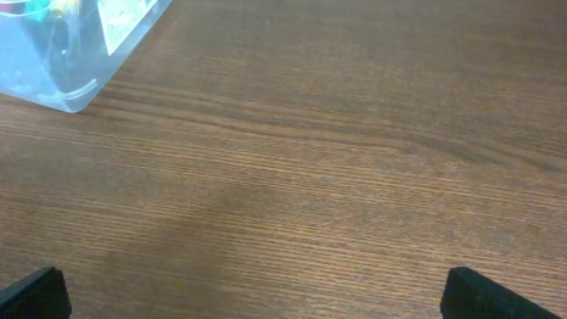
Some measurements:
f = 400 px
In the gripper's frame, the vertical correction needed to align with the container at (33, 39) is 4 cm up.
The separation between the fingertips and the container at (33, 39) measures 18 cm.
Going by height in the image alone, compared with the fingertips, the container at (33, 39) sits higher.
